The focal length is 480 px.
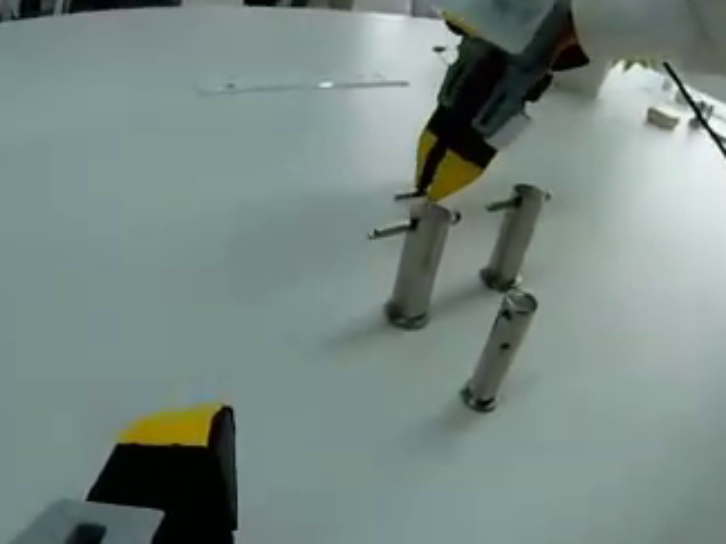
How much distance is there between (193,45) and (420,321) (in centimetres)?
60.3

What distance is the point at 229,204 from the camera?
31.6 cm

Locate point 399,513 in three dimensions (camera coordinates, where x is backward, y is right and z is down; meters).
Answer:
(-0.166, 0.009, 0.093)

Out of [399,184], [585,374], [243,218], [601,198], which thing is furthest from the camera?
[601,198]

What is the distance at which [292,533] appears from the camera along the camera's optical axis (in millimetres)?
155

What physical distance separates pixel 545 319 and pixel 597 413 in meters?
0.072

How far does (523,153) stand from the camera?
47.7 cm

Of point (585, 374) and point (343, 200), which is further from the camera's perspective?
point (343, 200)

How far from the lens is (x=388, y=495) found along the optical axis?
0.565ft

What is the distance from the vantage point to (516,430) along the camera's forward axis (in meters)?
0.202

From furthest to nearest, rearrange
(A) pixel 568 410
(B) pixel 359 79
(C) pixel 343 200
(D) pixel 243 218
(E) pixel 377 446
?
1. (B) pixel 359 79
2. (C) pixel 343 200
3. (D) pixel 243 218
4. (A) pixel 568 410
5. (E) pixel 377 446

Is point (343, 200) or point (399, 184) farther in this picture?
point (399, 184)

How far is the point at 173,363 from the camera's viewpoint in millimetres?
207

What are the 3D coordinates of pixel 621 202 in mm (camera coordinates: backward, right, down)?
(-421, 257, -66)

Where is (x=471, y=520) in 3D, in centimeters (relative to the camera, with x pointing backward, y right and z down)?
(-16.5, 3.6, 9.9)

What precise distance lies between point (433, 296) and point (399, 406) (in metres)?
0.083

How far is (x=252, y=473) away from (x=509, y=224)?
18.9cm

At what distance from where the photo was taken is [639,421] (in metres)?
0.206

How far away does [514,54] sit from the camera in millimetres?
264

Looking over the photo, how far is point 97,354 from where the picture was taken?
0.656 feet

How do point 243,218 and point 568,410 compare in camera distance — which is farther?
point 243,218

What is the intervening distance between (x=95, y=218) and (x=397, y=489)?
0.244 metres

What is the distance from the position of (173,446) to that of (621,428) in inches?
8.06
